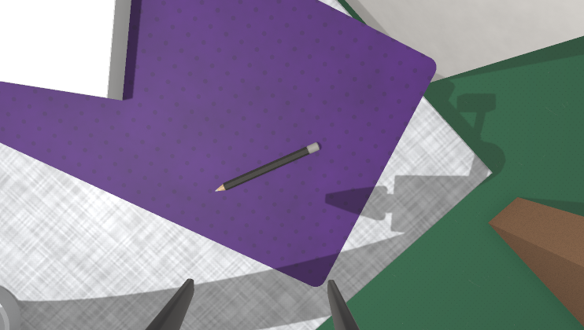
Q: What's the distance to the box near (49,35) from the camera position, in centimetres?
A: 32.7 cm
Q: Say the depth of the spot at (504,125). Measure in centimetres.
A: 112.4 cm
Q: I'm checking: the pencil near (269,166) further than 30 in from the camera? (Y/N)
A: N
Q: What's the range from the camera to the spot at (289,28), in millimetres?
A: 366 mm
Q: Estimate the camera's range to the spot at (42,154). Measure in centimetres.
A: 37.3 cm
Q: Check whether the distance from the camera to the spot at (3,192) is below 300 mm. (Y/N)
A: N
